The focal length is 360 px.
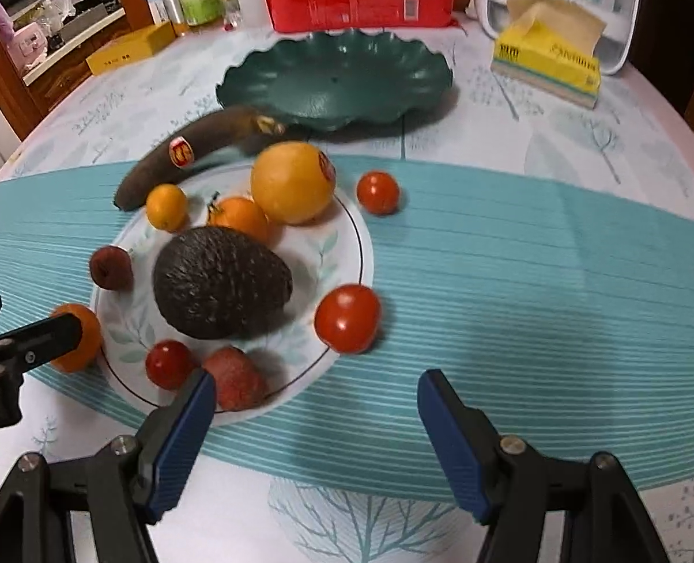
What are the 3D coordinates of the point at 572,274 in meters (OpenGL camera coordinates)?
(0.150, 0.005, -0.199)

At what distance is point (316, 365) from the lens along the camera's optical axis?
0.592 feet

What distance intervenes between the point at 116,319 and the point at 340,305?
0.509 feet

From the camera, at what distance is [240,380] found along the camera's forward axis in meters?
0.153

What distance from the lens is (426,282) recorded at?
203 mm

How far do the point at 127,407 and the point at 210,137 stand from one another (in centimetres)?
20.2

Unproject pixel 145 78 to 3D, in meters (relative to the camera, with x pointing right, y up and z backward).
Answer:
(-0.316, 0.331, -0.428)

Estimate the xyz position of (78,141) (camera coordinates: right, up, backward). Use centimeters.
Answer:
(-35.8, 19.3, -34.6)

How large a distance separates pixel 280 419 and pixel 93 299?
168 mm

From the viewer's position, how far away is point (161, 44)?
501 millimetres

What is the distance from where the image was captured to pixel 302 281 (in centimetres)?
20.8

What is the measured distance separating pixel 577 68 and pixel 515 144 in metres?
0.162

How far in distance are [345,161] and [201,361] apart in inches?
7.08

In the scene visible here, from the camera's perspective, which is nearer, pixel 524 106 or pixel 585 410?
pixel 585 410

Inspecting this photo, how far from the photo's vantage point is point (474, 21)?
47.0 cm

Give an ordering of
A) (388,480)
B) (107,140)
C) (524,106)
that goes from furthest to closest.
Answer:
(107,140)
(524,106)
(388,480)

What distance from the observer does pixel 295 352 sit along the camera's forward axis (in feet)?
0.608

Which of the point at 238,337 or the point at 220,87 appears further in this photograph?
the point at 220,87

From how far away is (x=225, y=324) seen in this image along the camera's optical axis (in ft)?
0.525

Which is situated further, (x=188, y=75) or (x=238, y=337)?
(x=188, y=75)

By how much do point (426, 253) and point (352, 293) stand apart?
2.64 inches

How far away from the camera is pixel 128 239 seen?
0.237m

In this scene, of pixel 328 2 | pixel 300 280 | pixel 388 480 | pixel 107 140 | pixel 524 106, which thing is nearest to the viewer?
pixel 388 480
